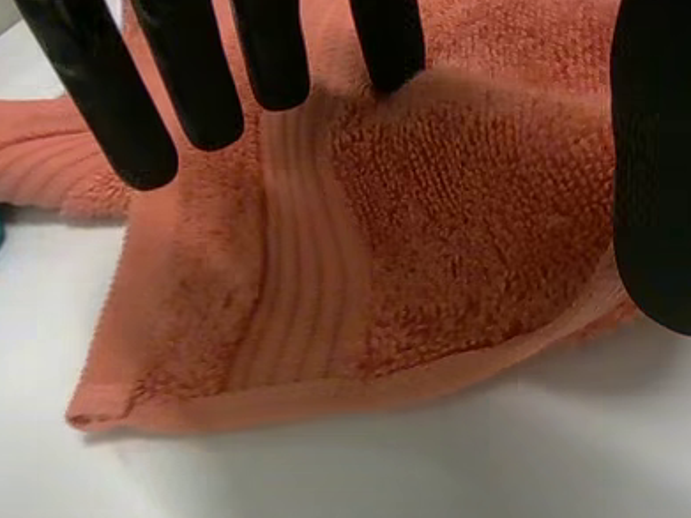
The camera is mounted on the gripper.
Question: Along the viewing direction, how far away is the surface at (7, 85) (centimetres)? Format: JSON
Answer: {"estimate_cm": 45.3}

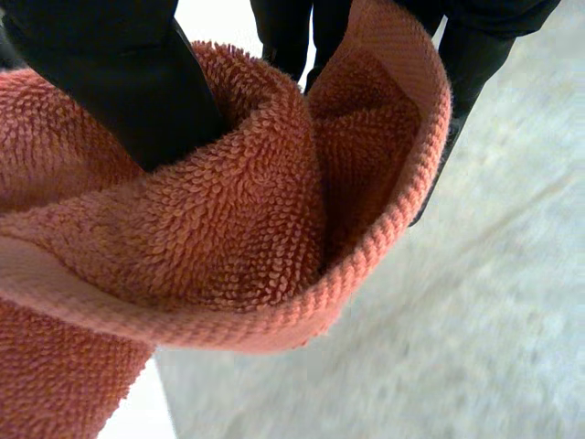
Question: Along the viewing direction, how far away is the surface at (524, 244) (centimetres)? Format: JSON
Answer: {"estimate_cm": 62.4}

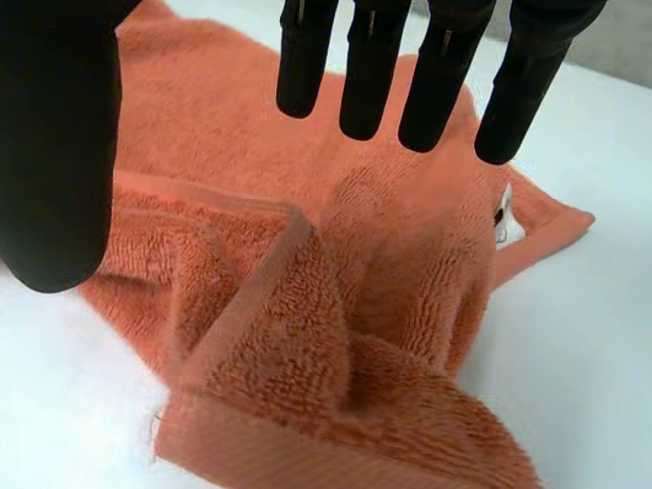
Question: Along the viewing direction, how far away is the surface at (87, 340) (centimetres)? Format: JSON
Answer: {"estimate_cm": 20.0}

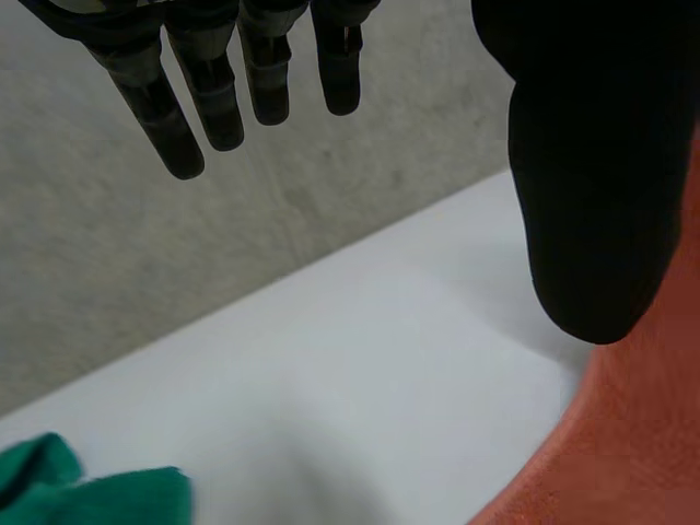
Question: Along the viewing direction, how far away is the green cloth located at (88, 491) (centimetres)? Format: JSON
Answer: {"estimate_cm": 30.2}

